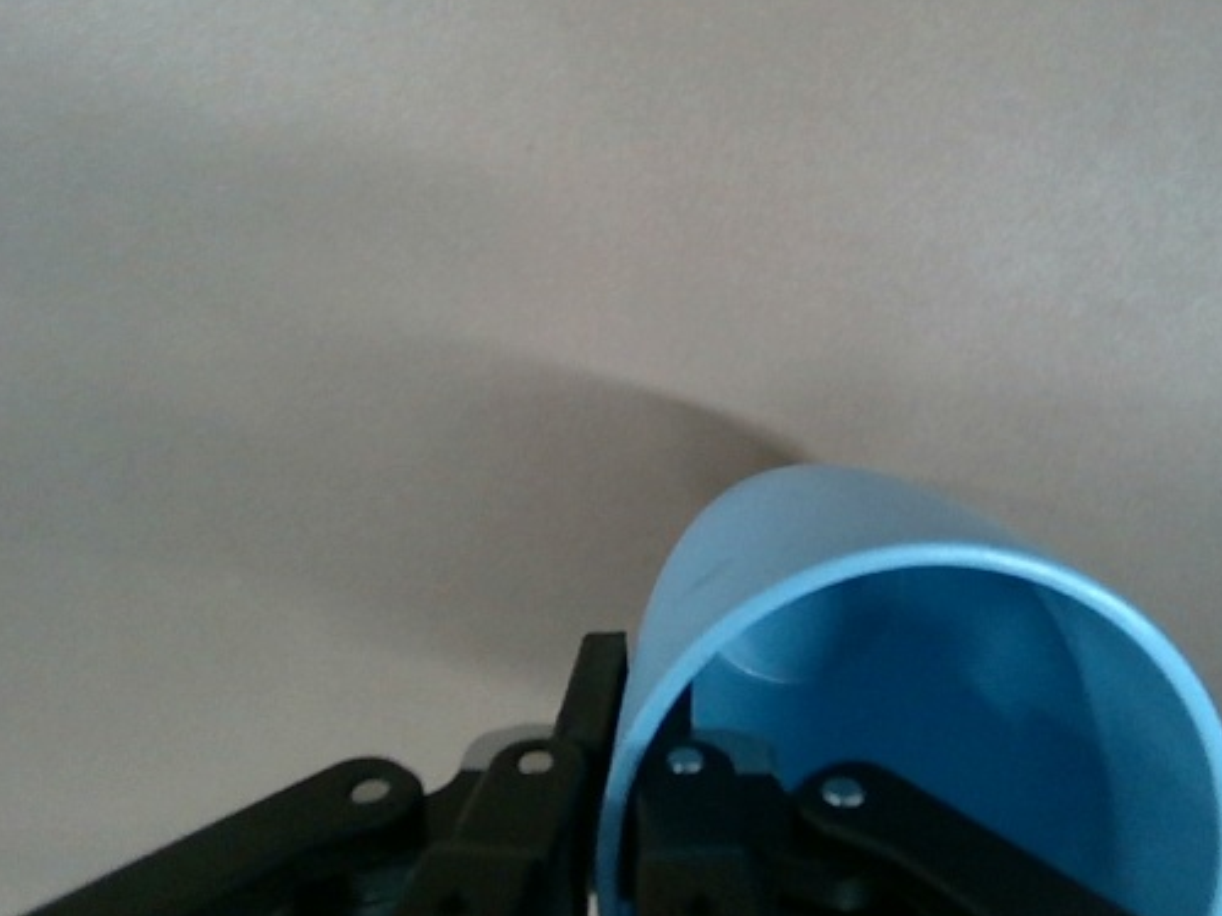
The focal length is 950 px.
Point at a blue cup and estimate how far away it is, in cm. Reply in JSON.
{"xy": [841, 615], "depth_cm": 21.3}
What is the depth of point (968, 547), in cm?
11.6
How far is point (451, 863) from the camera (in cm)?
9.1
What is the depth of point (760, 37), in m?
0.21
